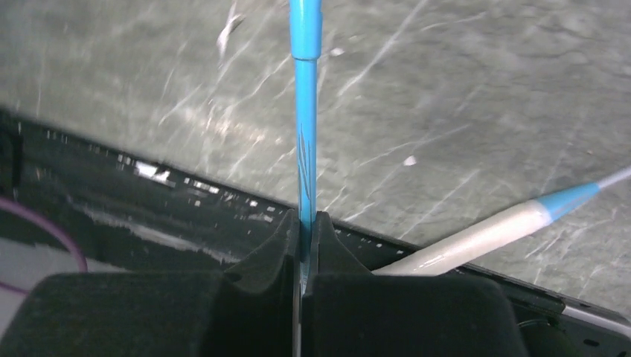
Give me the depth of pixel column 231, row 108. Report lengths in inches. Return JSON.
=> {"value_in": 10.5}
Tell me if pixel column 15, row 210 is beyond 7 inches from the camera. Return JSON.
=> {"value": true}
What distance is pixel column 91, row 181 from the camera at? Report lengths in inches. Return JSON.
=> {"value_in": 11.6}
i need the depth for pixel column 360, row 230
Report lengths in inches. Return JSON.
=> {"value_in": 11.7}
